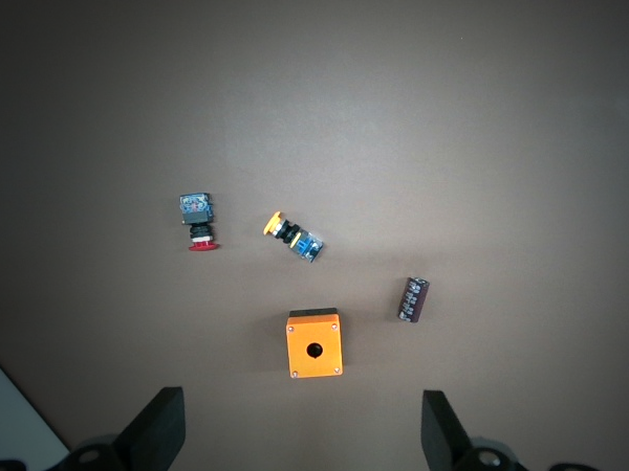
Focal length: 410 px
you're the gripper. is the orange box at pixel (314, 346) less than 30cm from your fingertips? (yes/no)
no
